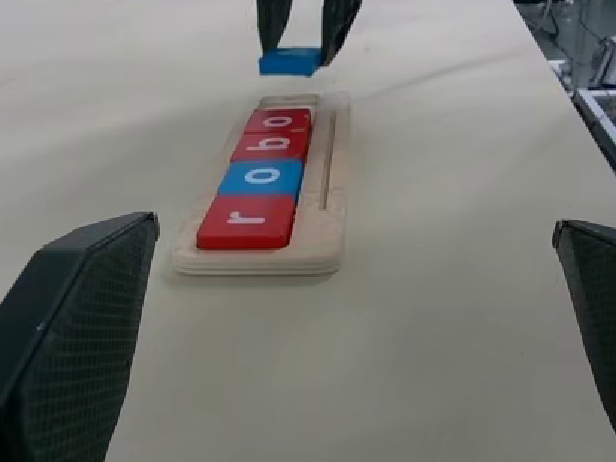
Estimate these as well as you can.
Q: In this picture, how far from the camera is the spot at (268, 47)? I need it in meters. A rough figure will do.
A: 0.35 meters
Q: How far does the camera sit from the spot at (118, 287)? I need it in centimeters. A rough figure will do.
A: 8 centimeters
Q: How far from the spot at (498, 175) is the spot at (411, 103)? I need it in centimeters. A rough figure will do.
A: 10 centimeters
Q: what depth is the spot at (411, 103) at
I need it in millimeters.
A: 358 millimeters
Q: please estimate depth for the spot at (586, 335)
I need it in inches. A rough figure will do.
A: 4 inches
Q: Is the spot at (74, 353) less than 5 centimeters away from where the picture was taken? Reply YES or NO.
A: NO
